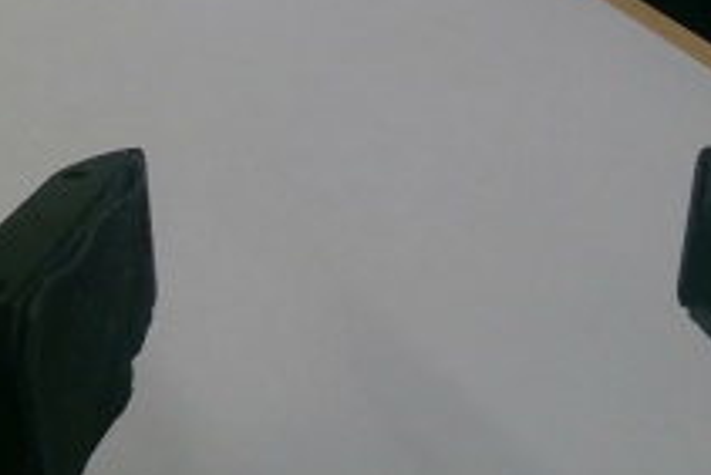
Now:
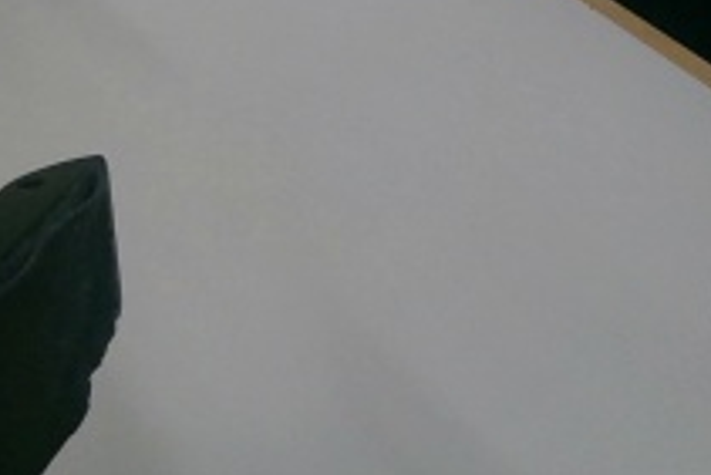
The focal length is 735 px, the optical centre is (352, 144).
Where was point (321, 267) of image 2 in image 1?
[272, 268]
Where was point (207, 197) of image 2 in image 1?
hidden
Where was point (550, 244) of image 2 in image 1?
[530, 234]
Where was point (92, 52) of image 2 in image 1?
[25, 38]
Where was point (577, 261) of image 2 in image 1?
[559, 251]
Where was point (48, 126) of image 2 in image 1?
out of view
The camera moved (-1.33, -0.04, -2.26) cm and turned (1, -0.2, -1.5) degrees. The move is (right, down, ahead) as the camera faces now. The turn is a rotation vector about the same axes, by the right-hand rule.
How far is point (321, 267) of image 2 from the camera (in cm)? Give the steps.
Same point in image 1: (272, 268)
Lens distortion: small
Corrected for the turn = (272, 268) rotated by (-1, 0.2, 1.5) degrees = (271, 279)
Disparity in x = 271 − 321 = -50 px
Pixels from centre = 271 − 352 = -81 px
Depth = (focal length × move right − pixels from centre × move ahead) / disparity = (735 × (-1.33) − (-81) × (-2.26)) / (-50) = (-977.55 − 183.06) / (-50) = -1160.61 / (-50) = 23.2 cm
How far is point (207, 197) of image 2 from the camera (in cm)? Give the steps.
Same point in image 1: hidden, so can't triangulate
Estimated depth ≈ 23.7 cm
